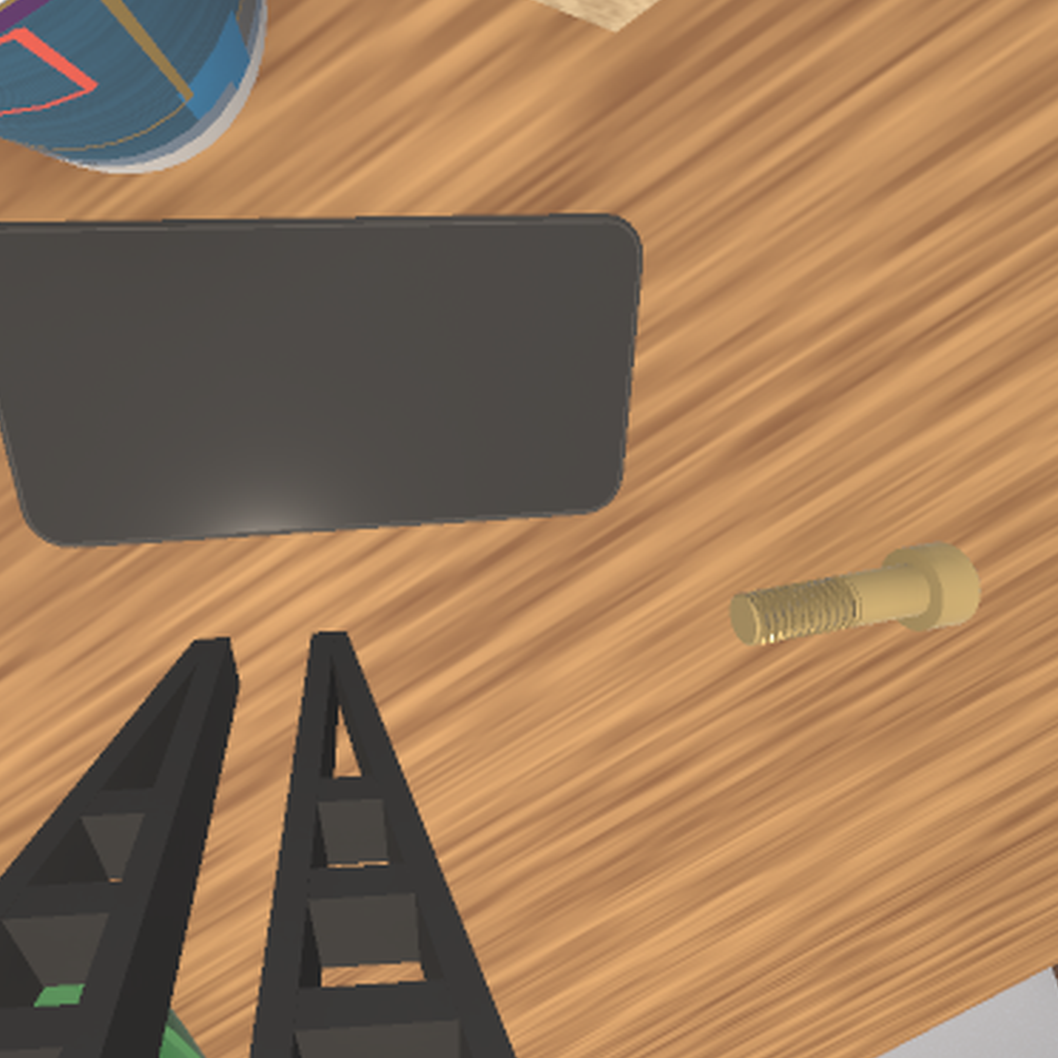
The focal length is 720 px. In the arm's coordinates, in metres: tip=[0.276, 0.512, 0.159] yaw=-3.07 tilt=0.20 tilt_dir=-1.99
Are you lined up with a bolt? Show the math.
Bolt: at (863, 598)
Spot straight below the gripper: (294, 476)
Error right in the picture ≈ 0.155 m
Error up in the picture ≈ -0.045 m
Picture right, in the arm's axes = (cos(yaw), sin(yaw)) = (cos(-3.07), sin(-3.07)) = (-0.997, -0.072)
Picture up, in the arm's axes = (-sin(yaw), cos(yaw)) = (0.072, -0.997)
Move = error right · picture right + error up · picture up = 0.155 · (-0.997, -0.072) + (-0.045) · (0.072, -0.997) = (-0.158, 0.034) m
Goal = tip + move = (0.276, 0.512) + (-0.158, 0.034) = (0.118, 0.546) m
Distance to move = √((-0.158)² + 0.034²) = 0.162 m
Lined up (within 0.02 m)? 0.162 ≥ 0.02, so no
